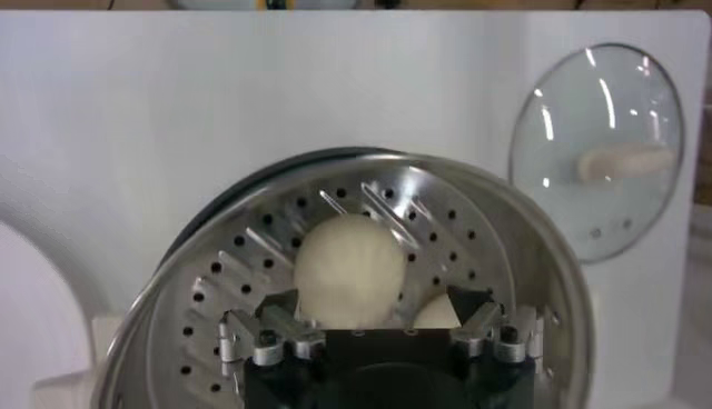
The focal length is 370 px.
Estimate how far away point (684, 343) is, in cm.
76.3
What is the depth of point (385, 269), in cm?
23.1
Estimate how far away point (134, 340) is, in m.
0.210
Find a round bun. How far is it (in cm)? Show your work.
Pixel: (349, 272)
Endpoints: (294, 271), (406, 271)
Size in pixels = 406 − 294 = 112 px
True size ≈ 7.3 cm
Depth = focal length × true size ÷ size in pixels = 370 × 7.3 ÷ 112 = 24.1 cm
